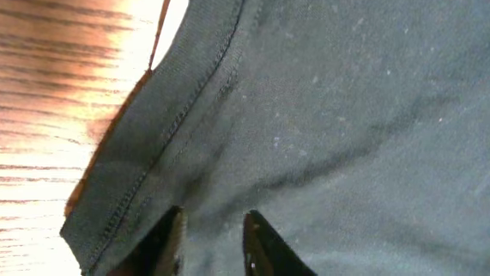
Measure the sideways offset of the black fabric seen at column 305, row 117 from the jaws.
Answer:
Right 4.2cm.
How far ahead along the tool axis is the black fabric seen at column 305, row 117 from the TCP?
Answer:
4.4cm.
